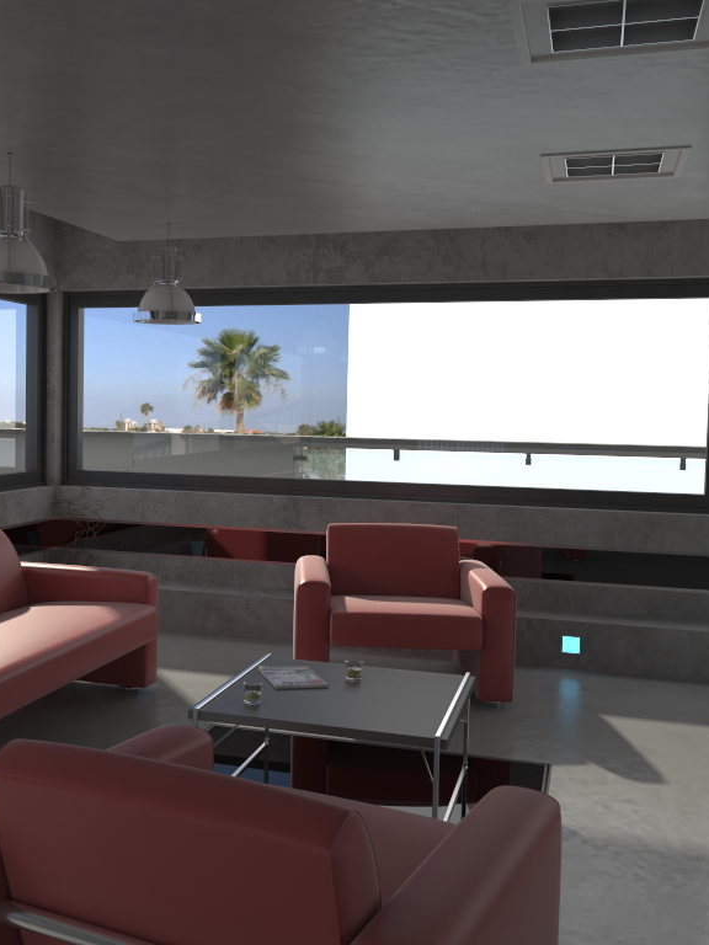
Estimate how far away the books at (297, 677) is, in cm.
476.1
